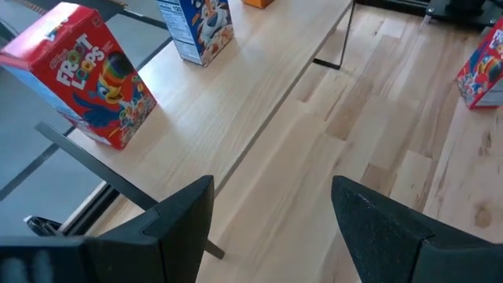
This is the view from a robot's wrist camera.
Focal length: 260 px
how far from the blue cereal box at [198, 20] are the gripper tips right now
Measure in meters.
=> 0.245 m
What translation, sideways and vertical only, points the jaws at the red box at [64, 57], in meters?
=> 0.157 m to the left, 0.051 m up
gripper pushed 0.26 m where it points... still short of the red box at [64, 57]?
=> nope
